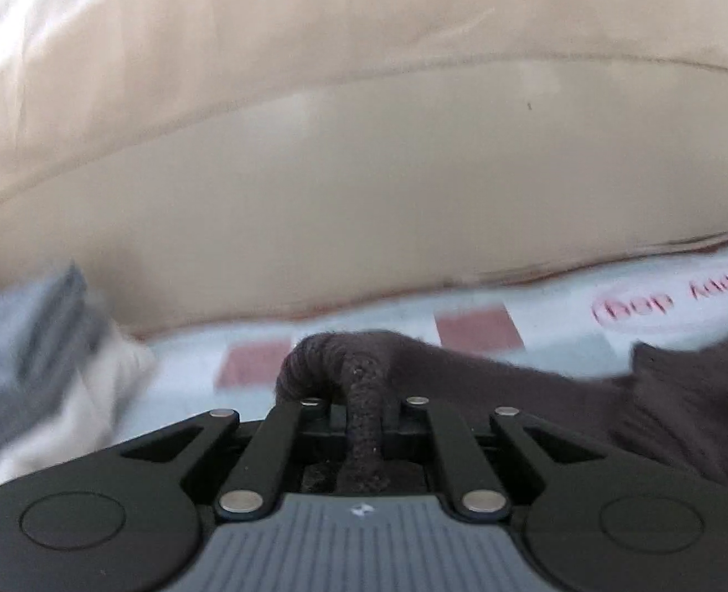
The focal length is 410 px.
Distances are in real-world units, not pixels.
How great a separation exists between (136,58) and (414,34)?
0.273m

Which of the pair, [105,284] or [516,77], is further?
[105,284]

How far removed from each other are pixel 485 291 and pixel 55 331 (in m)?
0.384

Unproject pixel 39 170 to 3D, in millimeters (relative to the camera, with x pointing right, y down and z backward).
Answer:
(-388, -152, -363)

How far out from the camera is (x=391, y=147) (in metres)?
0.375

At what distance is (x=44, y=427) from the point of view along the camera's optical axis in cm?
22.3

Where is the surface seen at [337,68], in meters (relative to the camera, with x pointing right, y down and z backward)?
(-0.024, -0.208, -0.337)

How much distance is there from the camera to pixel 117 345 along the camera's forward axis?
341 mm

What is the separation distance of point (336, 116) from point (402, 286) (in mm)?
191

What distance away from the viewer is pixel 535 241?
0.423m

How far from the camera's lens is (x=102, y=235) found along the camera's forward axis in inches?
16.11

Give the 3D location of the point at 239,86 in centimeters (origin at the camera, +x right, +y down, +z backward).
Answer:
(-11.7, -19.9, -34.1)

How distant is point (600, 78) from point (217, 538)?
0.463m

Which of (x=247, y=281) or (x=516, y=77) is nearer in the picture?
(x=516, y=77)

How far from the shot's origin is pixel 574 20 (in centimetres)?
29.9

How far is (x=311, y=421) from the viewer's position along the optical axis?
101 mm

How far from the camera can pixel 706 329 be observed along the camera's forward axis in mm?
264

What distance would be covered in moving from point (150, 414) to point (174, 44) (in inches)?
13.54

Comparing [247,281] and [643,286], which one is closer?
[643,286]

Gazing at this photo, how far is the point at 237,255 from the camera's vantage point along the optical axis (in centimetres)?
42.8

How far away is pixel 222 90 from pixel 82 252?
0.869ft
